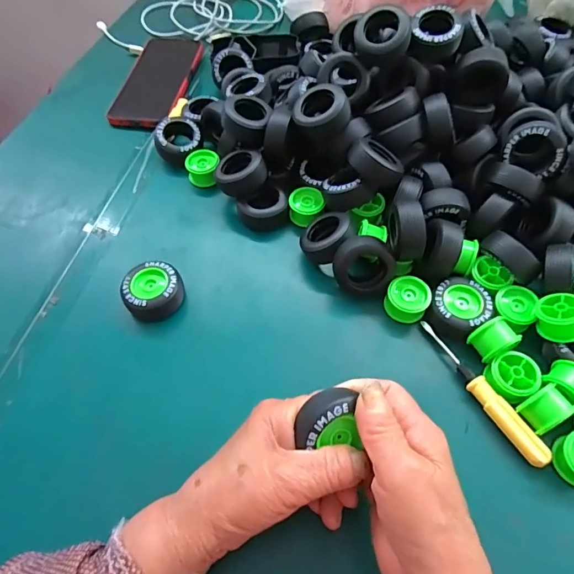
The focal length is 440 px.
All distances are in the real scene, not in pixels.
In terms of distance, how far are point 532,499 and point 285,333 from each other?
20.4 centimetres

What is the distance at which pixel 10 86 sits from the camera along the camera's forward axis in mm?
1134

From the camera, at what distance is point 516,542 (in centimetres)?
28.1

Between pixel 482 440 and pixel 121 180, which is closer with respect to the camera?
pixel 482 440

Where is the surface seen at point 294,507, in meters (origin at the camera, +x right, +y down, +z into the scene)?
(0.004, 0.115, 0.227)

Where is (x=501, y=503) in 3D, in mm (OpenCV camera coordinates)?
(143, 144, 290)

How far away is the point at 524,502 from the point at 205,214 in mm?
354

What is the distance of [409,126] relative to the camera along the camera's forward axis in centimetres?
38.5

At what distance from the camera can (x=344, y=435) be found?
0.25m

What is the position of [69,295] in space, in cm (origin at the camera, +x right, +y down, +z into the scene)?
(-19.0, 0.7, 38.0)

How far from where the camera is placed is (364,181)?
0.38 metres

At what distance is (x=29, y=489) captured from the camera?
298 millimetres

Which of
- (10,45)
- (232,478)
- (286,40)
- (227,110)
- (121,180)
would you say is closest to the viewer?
(232,478)

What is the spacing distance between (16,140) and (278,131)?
313mm

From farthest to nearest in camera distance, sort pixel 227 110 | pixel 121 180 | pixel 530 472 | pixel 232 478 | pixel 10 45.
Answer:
pixel 10 45 > pixel 121 180 > pixel 227 110 > pixel 530 472 > pixel 232 478

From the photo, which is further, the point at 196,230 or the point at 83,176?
the point at 83,176

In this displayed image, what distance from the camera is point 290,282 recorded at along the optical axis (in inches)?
14.91

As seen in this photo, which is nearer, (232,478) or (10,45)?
(232,478)

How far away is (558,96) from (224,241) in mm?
348

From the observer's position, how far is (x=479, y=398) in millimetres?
317

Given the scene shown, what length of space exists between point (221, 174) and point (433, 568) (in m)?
0.33

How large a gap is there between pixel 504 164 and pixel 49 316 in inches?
16.03

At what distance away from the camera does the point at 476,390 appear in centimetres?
31.8
